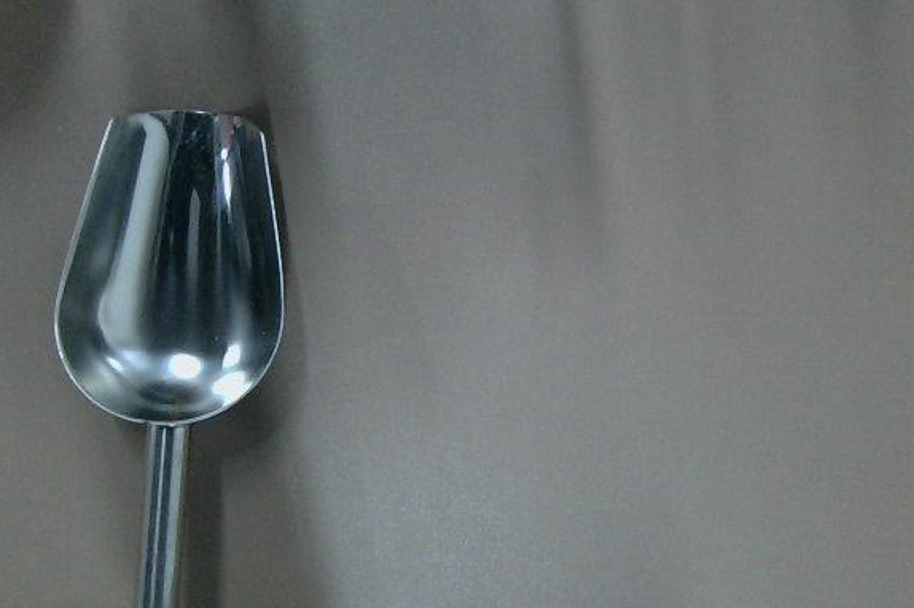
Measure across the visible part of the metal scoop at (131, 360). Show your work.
Physical size: about 8.3 cm
Opposite edges: (56, 339), (245, 394)
Size in pixels = sqrt((245 - 56)^2 + (394 - 339)^2) = 197 px
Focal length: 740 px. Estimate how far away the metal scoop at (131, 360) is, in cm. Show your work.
Distance = focal length * physical size / size in pixels = 740 * 8.3 / 197 = 31.2 cm
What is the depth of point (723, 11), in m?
0.364
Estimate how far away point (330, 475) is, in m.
0.374
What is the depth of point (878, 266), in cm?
38.3
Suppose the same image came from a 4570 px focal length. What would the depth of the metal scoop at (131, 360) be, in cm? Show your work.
Distance = focal length * physical size / size in pixels = 4570 * 8.3 / 197 = 192.5 cm
